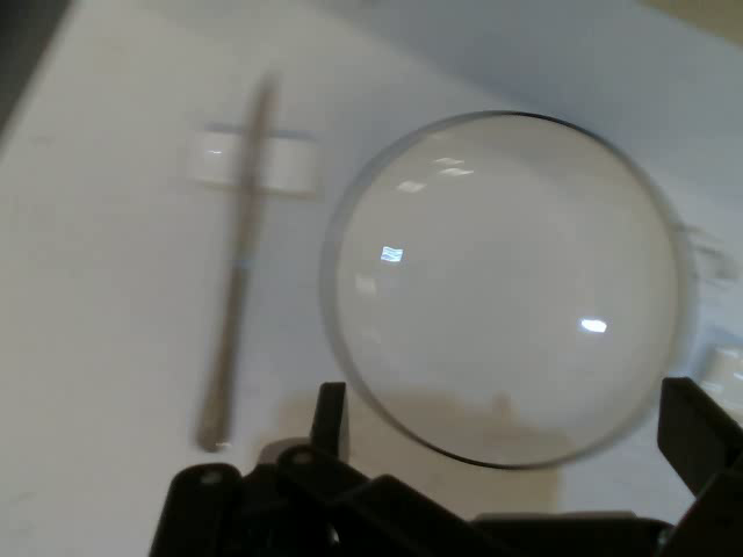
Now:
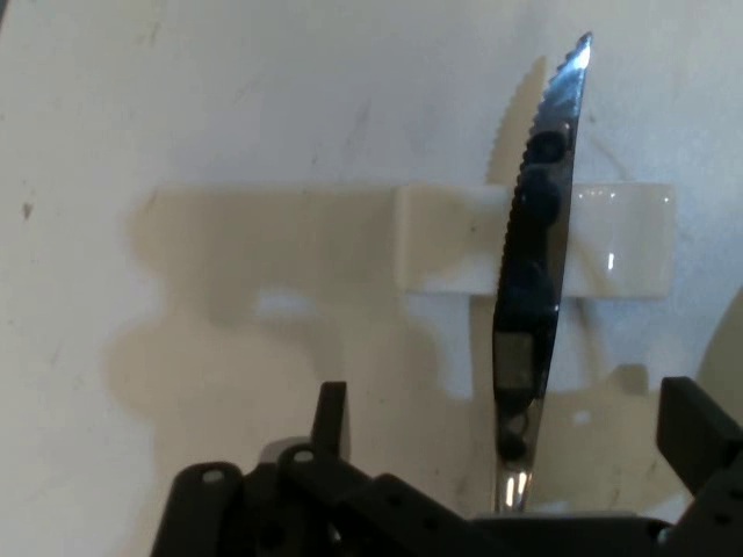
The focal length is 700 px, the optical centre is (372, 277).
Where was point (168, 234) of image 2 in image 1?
[107, 154]
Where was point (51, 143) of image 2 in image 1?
[65, 109]
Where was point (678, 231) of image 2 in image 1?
[335, 171]
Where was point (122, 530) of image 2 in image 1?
[55, 296]
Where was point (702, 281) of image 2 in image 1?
[343, 195]
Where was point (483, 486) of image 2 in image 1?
[229, 288]
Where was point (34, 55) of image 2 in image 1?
[66, 70]
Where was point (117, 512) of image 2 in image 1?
[55, 286]
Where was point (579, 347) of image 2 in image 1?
[284, 222]
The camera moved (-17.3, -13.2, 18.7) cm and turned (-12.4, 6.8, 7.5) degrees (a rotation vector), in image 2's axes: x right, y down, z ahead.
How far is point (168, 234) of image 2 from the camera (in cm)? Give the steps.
In image 1: (107, 154)
Lens distortion: small
Corrected for the turn = (107, 154) rotated by (12.4, -6.8, -7.5) degrees = (-40, 24)
Disparity in y = 24 − 234 = -210 px
Pixels from centre = 24 − 277 = -253 px
Depth = (focal length × move down − pixels from centre × move ahead) / disparity = (700 × (-13.2) − (-253) × 18.7) / (-210) = (-9240 − (-4731.1)) / (-210) = -4508.9 / (-210) = 21.5 cm
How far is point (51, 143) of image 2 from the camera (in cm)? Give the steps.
In image 1: (65, 109)
Lens distortion: small
Corrected for the turn = (65, 109) rotated by (12.4, -6.8, -7.5) degrees = (-103, -25)
Disparity in y = -25 − 143 = -168 px
Pixels from centre = -25 − 277 = -302 px
Depth = (focal length × move down − pixels from centre × move ahead) / disparity = (700 × (-13.2) − (-302) × 18.7) / (-168) = (-9240 − (-5647.4)) / (-168) = -3592.6 / (-168) = 21.4 cm
